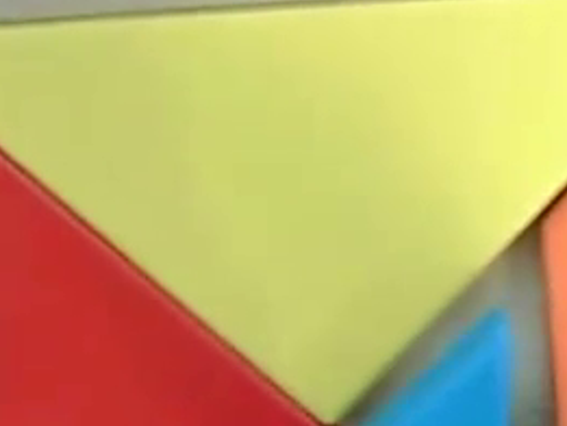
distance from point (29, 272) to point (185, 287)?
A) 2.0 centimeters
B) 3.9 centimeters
A
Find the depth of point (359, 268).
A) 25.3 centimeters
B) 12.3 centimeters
B
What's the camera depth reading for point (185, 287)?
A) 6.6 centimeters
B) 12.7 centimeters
B
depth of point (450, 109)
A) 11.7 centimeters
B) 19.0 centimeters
A
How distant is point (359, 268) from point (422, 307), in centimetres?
0.9 centimeters.
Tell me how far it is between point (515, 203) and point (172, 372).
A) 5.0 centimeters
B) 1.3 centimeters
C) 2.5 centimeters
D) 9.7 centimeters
A
